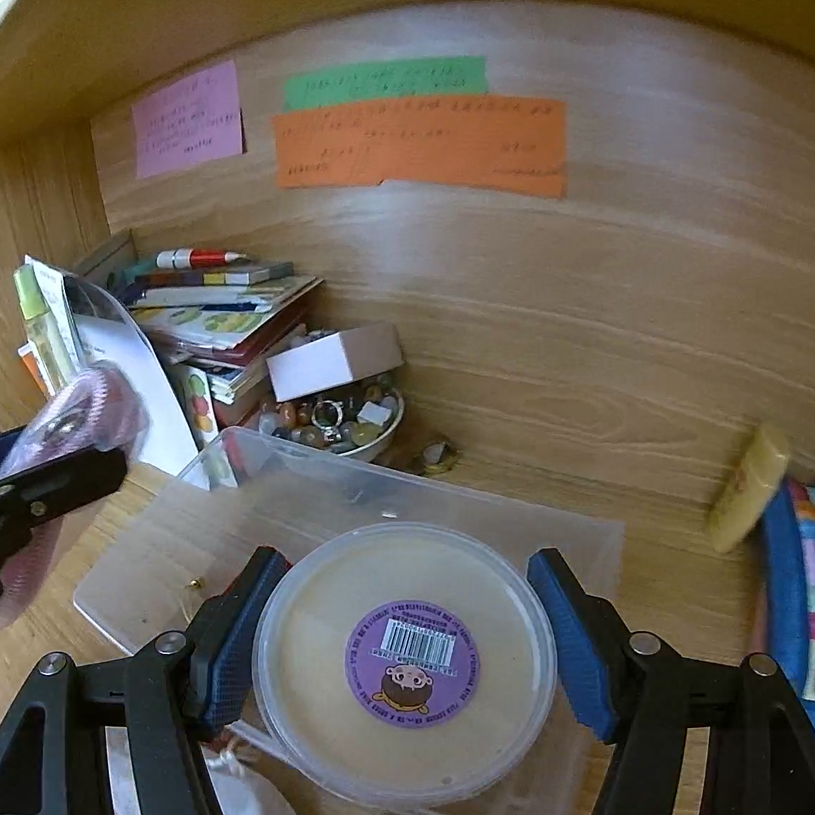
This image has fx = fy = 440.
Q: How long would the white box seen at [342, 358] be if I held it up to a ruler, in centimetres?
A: 9.9 centimetres.
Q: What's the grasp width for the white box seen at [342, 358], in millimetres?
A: 33 millimetres.
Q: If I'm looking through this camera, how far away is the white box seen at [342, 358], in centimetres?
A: 27.3 centimetres.
